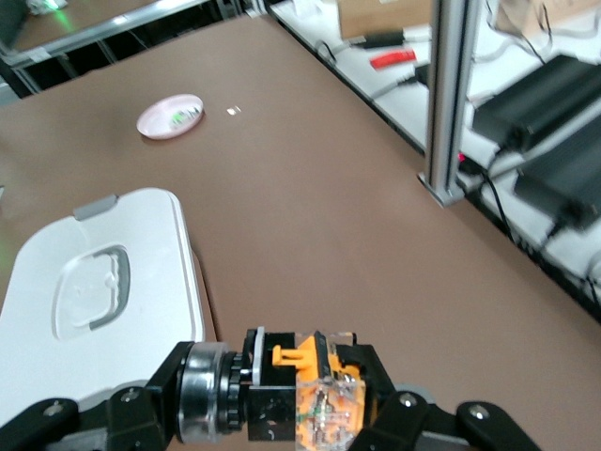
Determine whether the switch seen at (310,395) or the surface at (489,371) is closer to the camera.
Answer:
the switch seen at (310,395)
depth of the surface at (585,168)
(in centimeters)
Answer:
around 53.1 centimeters
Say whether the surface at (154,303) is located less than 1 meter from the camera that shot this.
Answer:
yep
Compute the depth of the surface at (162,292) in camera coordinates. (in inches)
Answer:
around 16.5 inches
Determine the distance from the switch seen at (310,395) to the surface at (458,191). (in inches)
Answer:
around 22.6 inches
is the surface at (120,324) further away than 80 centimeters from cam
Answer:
nope
